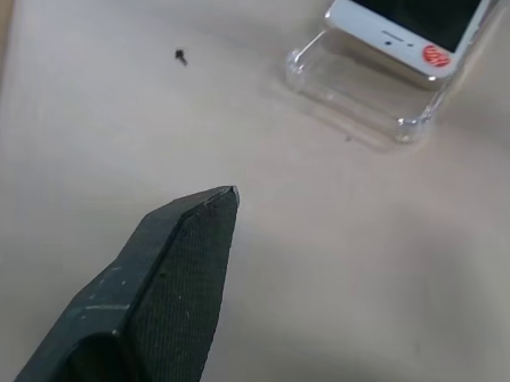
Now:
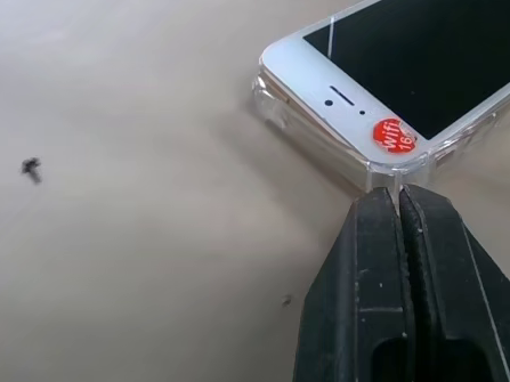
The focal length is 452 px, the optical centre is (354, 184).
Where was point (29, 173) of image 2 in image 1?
[180, 58]
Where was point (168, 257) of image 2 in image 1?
[276, 114]
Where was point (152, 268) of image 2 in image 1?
[267, 119]
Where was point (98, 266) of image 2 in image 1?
[234, 115]
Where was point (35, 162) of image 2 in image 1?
[182, 52]
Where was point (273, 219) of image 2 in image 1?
[340, 98]
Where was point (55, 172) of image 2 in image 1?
[196, 60]
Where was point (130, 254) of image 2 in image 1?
[252, 110]
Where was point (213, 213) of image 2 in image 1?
[302, 92]
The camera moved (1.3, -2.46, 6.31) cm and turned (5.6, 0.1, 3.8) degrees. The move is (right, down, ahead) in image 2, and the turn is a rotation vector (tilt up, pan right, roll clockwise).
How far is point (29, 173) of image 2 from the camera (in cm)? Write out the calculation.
Match in image 1: (180, 58)
Lens distortion: too large to triangulate
Depth: about 11.3 cm
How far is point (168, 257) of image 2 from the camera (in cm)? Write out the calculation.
Match in image 1: (276, 114)
Lens distortion: small
Corrected for the turn = (276, 114) rotated by (-5.6, -0.1, -3.8) degrees = (273, 164)
Shift in x = 273 - 168 = 105 px
Pixels from centre = 273 - 354 = -81 px
Depth = (focal length * move right - pixels from centre * move ahead) / shift = (452 * 1.3 - (-81) * 6.31) / 105 = (587.6 - (-511.11)) / 105 = 1098.71 / 105 = 10.5 cm
